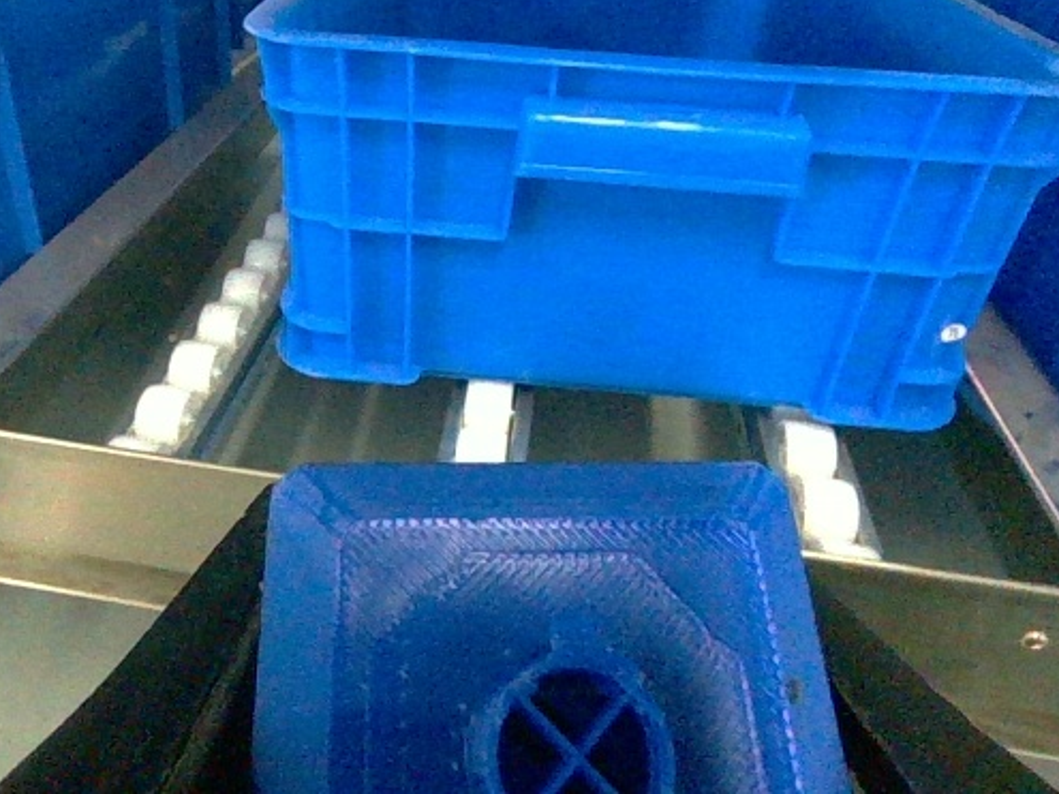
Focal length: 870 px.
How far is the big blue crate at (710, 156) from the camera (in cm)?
33.3
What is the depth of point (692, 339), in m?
0.375
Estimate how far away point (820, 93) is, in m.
0.306
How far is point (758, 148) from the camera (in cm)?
30.6
